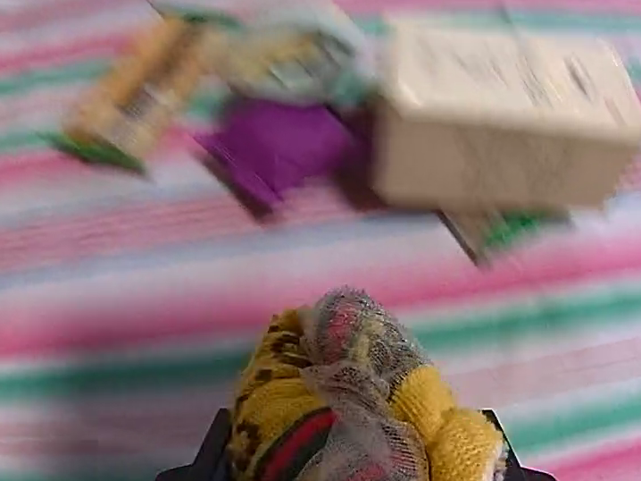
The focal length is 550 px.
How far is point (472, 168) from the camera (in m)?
0.204
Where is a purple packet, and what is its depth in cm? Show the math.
Pixel: (268, 145)
Opposite edges: (245, 99), (307, 179)
Size in pixels = √((307 − 245)² + (179 − 99)²) = 101 px
Actual size ≈ 4.6 cm
Depth = focal length × actual size ÷ size in pixels = 550 × 4.6 ÷ 101 = 25.0 cm
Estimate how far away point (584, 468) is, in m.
0.195
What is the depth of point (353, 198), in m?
0.246
